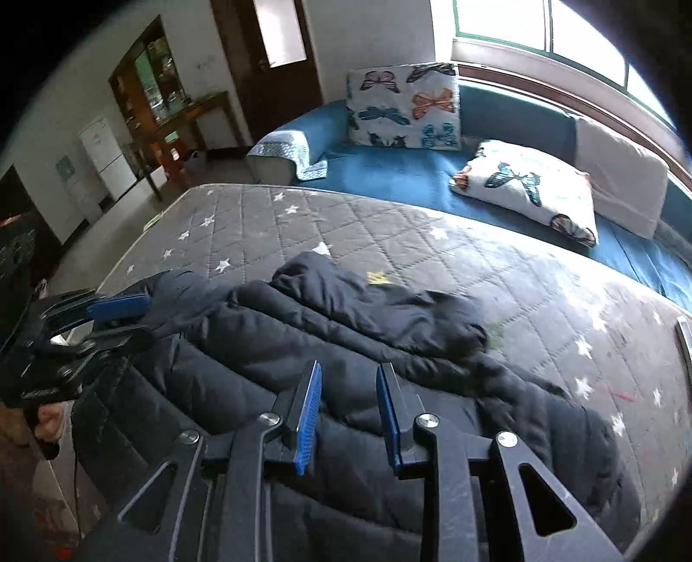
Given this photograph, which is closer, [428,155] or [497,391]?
[497,391]

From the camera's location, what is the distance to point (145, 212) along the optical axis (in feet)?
5.69

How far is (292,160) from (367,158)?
0.31 meters

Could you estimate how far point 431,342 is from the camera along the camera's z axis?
174mm

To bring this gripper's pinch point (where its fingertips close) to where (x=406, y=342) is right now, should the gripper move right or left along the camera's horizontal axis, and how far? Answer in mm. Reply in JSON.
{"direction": "right", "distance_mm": 39}

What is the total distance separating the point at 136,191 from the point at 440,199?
10.306 ft

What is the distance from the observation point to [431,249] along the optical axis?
269 mm

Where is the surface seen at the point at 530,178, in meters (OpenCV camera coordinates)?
(0.588, -0.383, 0.639)

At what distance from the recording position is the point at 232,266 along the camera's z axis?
0.30 m

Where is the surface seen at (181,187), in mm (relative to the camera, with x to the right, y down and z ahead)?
(-1321, -885, 1690)

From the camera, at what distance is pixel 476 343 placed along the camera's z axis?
165 mm

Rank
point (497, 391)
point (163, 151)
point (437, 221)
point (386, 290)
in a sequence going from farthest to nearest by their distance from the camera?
point (163, 151)
point (437, 221)
point (386, 290)
point (497, 391)

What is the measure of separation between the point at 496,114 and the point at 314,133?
0.78 meters

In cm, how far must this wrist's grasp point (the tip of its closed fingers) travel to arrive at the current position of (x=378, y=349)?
4.7

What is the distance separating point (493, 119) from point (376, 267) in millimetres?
1085

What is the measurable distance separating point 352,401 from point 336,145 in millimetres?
1171

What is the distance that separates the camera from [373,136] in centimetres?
102.9

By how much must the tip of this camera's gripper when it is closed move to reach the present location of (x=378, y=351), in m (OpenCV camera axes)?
(0.020, -0.001, 0.041)

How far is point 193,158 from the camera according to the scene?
1685 millimetres

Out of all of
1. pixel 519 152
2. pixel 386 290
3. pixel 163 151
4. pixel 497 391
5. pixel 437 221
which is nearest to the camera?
pixel 497 391

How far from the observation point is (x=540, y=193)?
1.993 feet

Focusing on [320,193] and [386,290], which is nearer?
[386,290]

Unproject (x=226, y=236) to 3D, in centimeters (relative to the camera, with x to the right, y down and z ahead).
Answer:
(-16.7, -8.5, 33.6)

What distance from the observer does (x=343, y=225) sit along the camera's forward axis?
1.017 feet

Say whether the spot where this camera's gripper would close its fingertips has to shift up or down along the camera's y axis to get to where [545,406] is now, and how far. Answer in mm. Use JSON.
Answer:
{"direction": "down", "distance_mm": 37}

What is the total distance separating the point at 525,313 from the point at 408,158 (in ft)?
3.04
